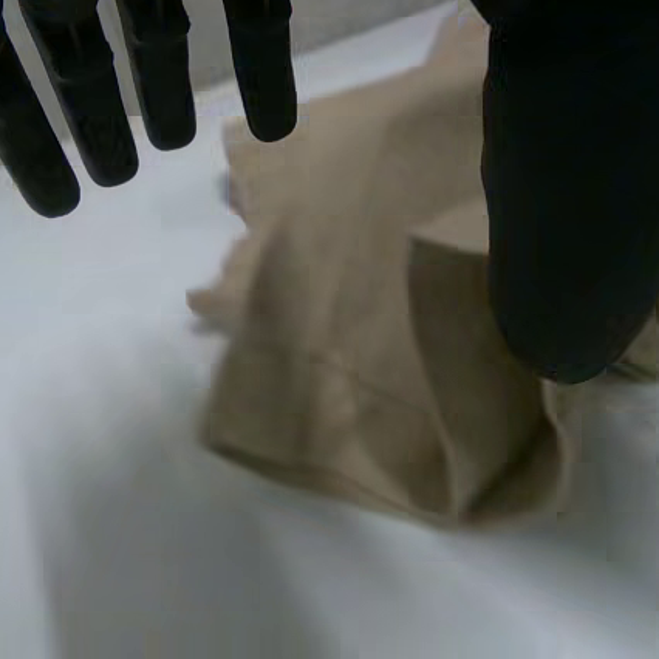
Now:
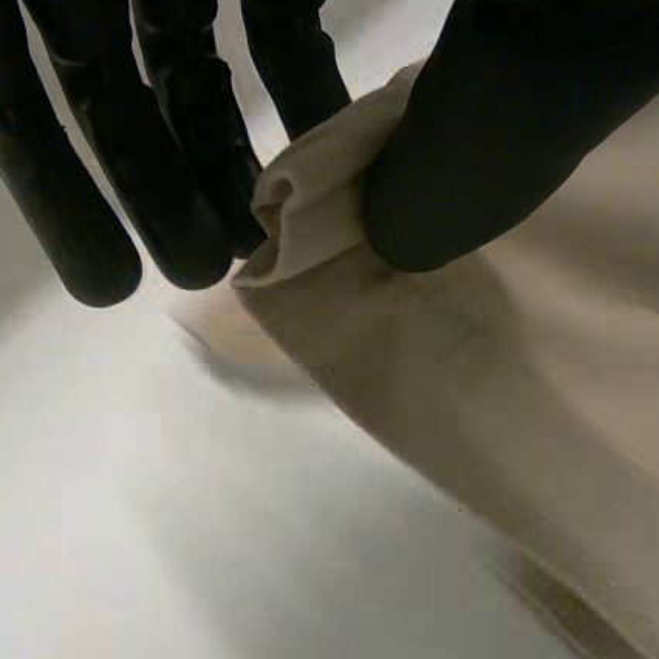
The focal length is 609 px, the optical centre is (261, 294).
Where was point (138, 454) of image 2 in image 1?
[48, 296]
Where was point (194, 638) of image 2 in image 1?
[21, 443]
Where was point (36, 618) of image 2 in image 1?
out of view
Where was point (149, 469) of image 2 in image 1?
[51, 310]
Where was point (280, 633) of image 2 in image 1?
[100, 457]
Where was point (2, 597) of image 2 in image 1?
out of view
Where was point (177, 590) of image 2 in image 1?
[25, 404]
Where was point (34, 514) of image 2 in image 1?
out of view
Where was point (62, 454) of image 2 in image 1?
out of view
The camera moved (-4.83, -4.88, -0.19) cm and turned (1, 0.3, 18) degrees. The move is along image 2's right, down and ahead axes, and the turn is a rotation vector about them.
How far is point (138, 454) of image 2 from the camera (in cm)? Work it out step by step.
In image 1: (48, 296)
Lens distortion: small
Without the rotation = (48, 296) rotated by (-1, -0.3, -18) degrees = (57, 373)
Parallax in x = 57 - 138 = -81 px
Pixels from centre = 57 - 261 = -204 px
Depth = (focal length × move right - pixels from centre × move ahead) / parallax = (609 × (-4.83) - (-204) × (-0.19)) / (-81) = (-2941.47 - 38.76) / (-81) = -2980.23 / (-81) = 36.8 cm
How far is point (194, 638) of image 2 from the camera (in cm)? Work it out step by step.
In image 1: (21, 443)
Lens distortion: small
Without the rotation = (21, 443) rotated by (-1, -0.3, -18) degrees = (76, 522)
Parallax in x = 76 - 194 = -118 px
Pixels from centre = 76 - 261 = -185 px
Depth = (focal length × move right - pixels from centre × move ahead) / parallax = (609 × (-4.83) - (-185) × (-0.19)) / (-118) = (-2941.47 - 35.15) / (-118) = -2976.62 / (-118) = 25.2 cm
